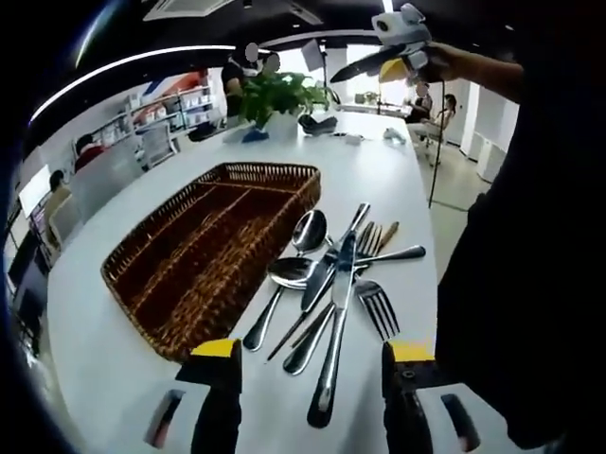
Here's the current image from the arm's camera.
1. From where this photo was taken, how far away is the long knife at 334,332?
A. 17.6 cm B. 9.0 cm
A
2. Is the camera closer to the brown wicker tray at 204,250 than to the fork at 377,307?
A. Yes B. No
B
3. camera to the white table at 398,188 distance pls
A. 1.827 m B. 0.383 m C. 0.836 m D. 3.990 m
B
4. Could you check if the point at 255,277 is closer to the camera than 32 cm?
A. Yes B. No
A
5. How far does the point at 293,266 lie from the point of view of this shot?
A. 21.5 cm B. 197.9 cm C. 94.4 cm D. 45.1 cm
A
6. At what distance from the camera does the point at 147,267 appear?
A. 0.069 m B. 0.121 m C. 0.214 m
C
